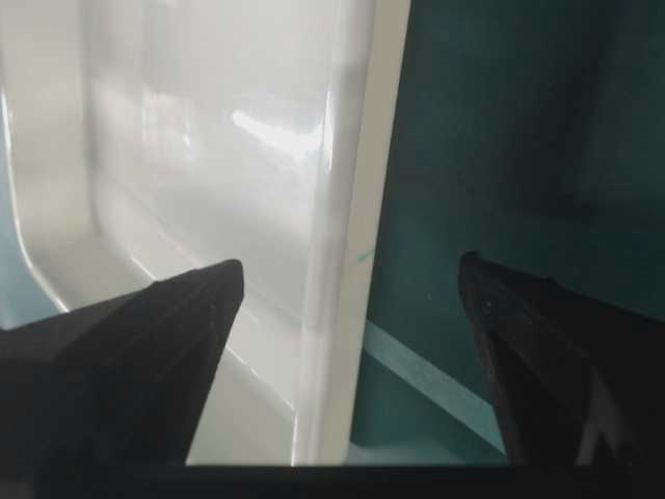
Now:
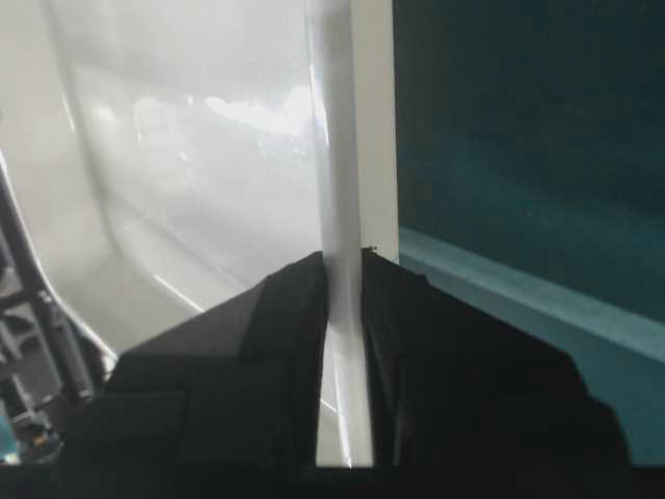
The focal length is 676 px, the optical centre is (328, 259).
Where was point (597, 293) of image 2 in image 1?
[464, 378]
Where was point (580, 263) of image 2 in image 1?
[453, 345]
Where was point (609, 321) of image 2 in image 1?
[471, 408]
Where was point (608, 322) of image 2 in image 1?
[470, 408]
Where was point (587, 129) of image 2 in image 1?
[477, 217]
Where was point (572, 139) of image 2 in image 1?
[462, 224]
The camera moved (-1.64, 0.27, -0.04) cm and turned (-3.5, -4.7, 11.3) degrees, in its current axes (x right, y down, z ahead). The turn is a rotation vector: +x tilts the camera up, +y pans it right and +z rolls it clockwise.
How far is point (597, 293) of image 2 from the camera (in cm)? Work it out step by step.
In image 1: (464, 378)
Lens distortion: small
Without the rotation = (464, 378) rotated by (3.5, 4.7, -11.3) degrees = (538, 303)
Disparity in x = 538 − 597 = -59 px
Pixels from centre = 538 − 328 = 210 px
Depth = (focal length × move right − pixels from centre × move ahead) / disparity = (676 × (-1.64) − 210 × (-0.04)) / (-59) = (-1108.64 − (-8.4)) / (-59) = -1100.24 / (-59) = 18.6 cm
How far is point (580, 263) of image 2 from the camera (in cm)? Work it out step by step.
In image 1: (453, 345)
Lens distortion: small
Without the rotation = (453, 345) rotated by (3.5, 4.7, -11.3) degrees = (521, 273)
Disparity in x = 521 − 580 = -59 px
Pixels from centre = 521 − 328 = 193 px
Depth = (focal length × move right − pixels from centre × move ahead) / disparity = (676 × (-1.64) − 193 × (-0.04)) / (-59) = (-1108.64 − (-7.72)) / (-59) = -1100.92 / (-59) = 18.7 cm
